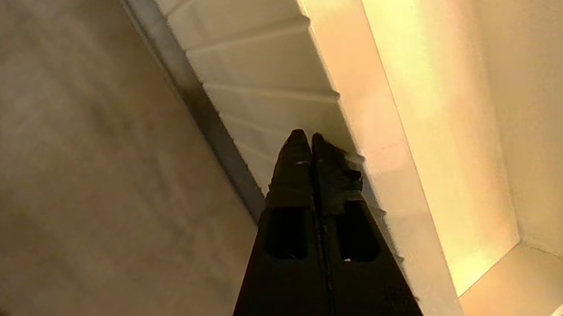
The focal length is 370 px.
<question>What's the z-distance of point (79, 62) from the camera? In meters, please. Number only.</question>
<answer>0.426</answer>
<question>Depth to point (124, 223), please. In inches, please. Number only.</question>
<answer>18.8</answer>
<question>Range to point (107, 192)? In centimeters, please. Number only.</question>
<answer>46.2</answer>
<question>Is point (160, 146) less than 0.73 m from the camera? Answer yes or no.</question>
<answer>Yes.</answer>
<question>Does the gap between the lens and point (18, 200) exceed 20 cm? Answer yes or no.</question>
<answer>Yes.</answer>
